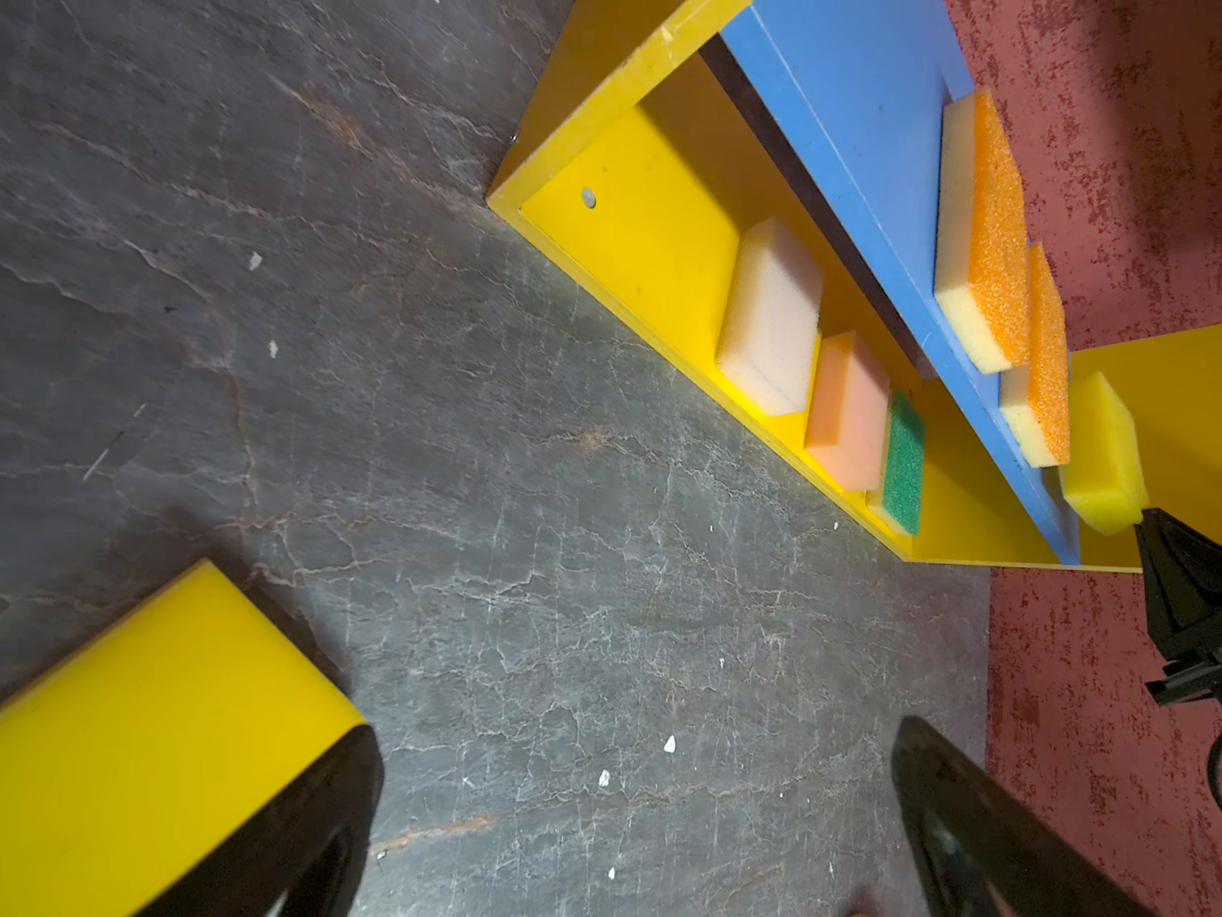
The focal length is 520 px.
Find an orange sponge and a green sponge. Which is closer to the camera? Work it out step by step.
Orange sponge: pixel (981, 278), depth ≈ 22.7 cm
Green sponge: pixel (895, 501), depth ≈ 46.9 cm
Compare the depths: 22.7 < 46.9
Answer: orange sponge
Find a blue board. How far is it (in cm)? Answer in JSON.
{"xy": [854, 68], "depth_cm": 19.4}
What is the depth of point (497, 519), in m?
0.237
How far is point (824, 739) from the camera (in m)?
0.407
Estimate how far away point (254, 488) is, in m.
0.177
